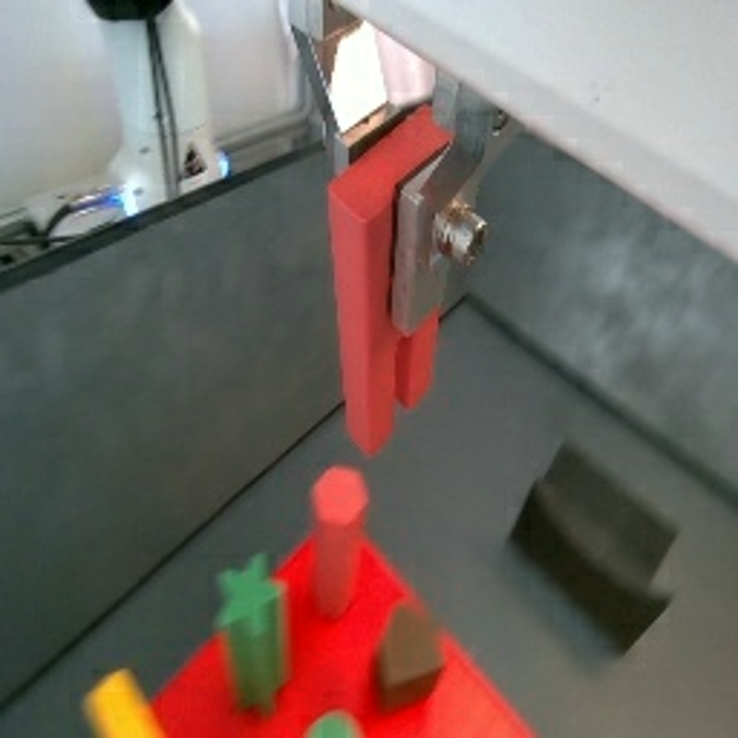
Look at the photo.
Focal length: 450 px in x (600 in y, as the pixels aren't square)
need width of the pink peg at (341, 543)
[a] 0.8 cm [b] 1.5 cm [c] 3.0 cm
[c] 3.0 cm
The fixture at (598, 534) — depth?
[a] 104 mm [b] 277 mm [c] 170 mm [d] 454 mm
[d] 454 mm
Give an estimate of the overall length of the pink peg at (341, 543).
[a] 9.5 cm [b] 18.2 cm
[a] 9.5 cm
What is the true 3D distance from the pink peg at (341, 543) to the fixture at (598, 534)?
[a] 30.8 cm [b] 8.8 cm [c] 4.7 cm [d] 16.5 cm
[a] 30.8 cm
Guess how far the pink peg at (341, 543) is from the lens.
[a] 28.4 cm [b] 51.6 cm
[a] 28.4 cm
